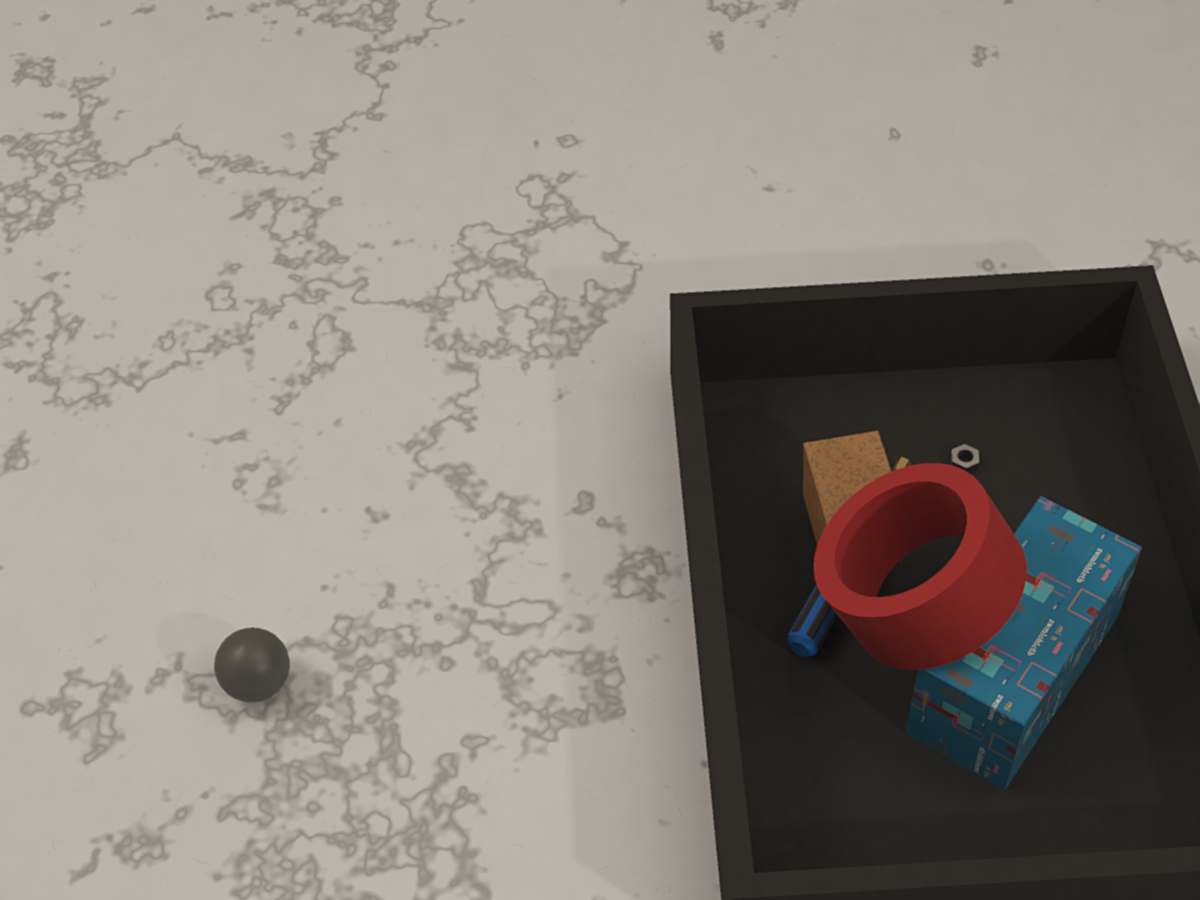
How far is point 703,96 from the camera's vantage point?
1341 millimetres

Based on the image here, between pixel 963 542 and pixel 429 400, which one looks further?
pixel 429 400

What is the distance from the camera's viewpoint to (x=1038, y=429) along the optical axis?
1131 mm

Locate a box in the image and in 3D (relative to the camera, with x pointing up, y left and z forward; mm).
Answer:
[1031, 650], at (-105, -227, 948)

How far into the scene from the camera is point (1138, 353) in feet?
3.66

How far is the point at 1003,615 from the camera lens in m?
0.93

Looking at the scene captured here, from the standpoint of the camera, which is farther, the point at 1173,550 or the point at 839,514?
the point at 1173,550

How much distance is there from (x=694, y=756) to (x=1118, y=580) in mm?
250

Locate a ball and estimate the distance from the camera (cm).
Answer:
(251, 664), 100.0 cm

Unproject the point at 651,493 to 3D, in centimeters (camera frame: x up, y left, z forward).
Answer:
(-2.7, -3.2, 111.3)

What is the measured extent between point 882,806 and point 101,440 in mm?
543

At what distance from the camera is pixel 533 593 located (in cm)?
107.0

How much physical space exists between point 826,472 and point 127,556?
425 millimetres

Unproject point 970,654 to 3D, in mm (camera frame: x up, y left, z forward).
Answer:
(-107, -195, 948)

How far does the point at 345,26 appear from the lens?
4.613 ft

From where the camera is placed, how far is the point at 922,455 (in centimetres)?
112.1

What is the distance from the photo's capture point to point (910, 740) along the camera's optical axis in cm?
99.8

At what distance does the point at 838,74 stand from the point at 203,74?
48.2 cm

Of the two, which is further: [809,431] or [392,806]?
[809,431]
